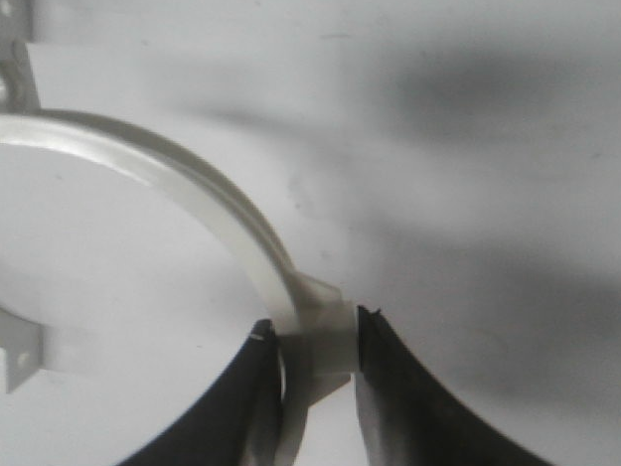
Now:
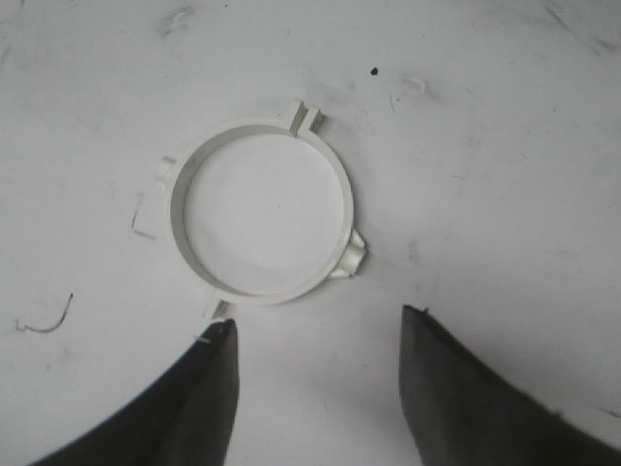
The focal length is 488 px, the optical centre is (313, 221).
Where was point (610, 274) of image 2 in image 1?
out of view
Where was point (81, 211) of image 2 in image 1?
out of view
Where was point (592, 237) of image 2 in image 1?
[606, 85]
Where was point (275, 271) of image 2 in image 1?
[103, 281]
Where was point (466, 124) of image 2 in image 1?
out of view
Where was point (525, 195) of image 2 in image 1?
[469, 39]
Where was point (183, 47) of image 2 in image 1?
out of view
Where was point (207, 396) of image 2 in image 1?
on the gripper
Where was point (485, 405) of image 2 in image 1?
on the gripper
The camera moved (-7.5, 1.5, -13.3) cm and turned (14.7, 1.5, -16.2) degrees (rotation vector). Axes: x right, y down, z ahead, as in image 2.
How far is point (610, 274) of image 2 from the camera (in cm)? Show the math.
Same point in image 1: out of view, so can't triangulate
Depth: about 29.4 cm
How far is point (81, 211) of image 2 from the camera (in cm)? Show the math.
Same point in image 1: out of view, so can't triangulate
Depth: about 34.3 cm
